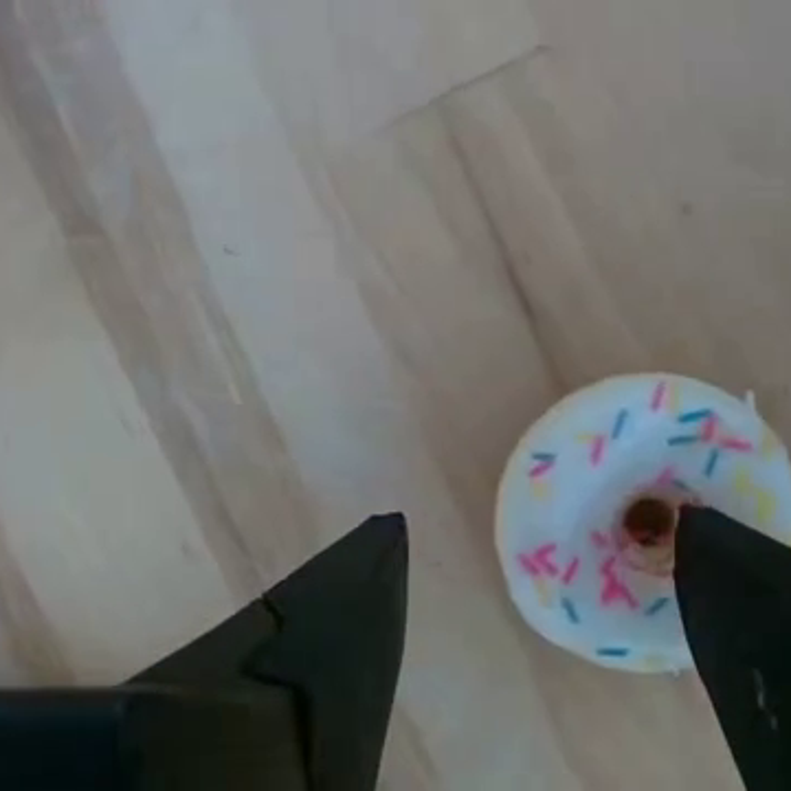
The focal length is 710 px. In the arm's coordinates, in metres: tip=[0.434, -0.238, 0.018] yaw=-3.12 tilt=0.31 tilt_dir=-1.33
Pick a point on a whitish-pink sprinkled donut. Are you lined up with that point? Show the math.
Whitish-pink sprinkled donut: pixel (651, 521)
Going straight down, the gripper lands at: (534, 516)
Gap right in the image ≈ 0.019 m
Gap up in the image ≈ -0.001 m
Image right, in the arm's axes = (cos(yaw), sin(yaw)) = (cos(-3.12), sin(-3.12)) = (-1.000, -0.022)
Image up, in the arm's axes = (-sin(yaw), cos(yaw)) = (0.022, -1.000)
Move = gap right × image right + gap up × image up = 0.019 × (-1.000, -0.022) + (-0.001) × (0.022, -1.000) = (-0.019, 0.001) m
Target = tip + move = (0.434, -0.238) + (-0.019, 0.001) = (0.415, -0.237) m
Distance to move = √((-0.019)² + 0.001²) = 0.019 m
Lined up (within 0.02 m)? 0.019 < 0.02, so yes
